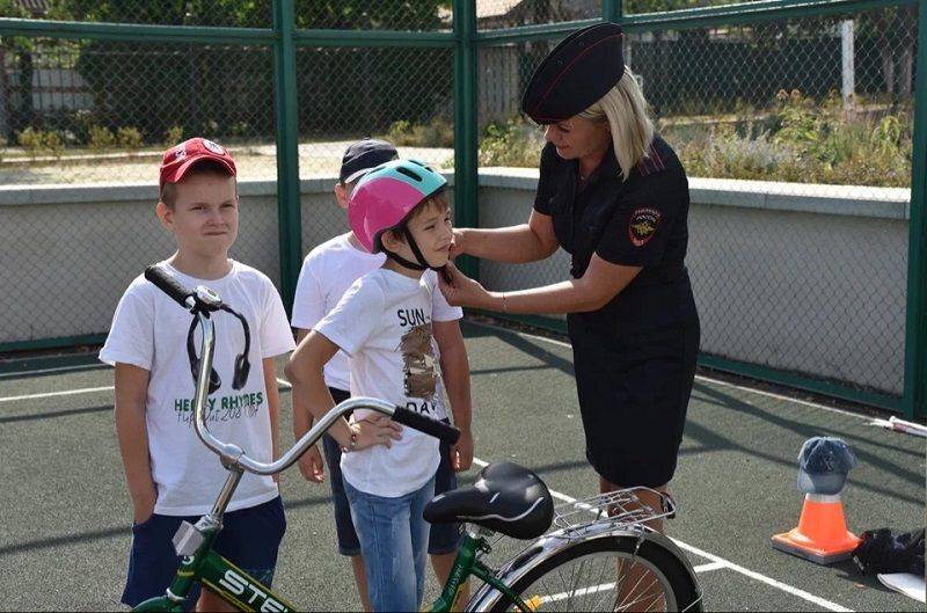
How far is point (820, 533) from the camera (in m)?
4.809
